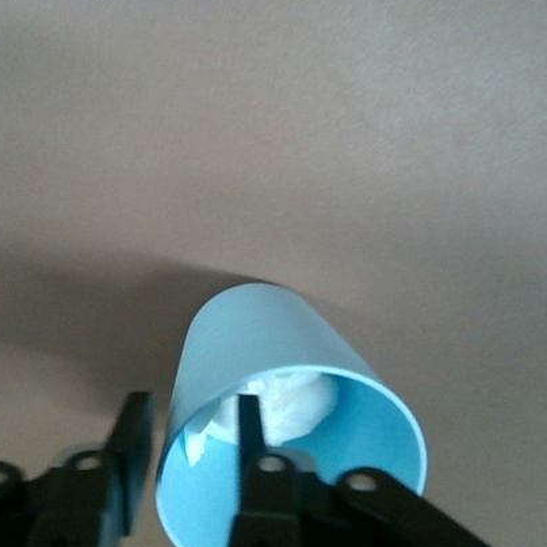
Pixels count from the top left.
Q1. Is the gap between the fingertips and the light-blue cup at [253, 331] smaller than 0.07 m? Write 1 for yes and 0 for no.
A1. 1

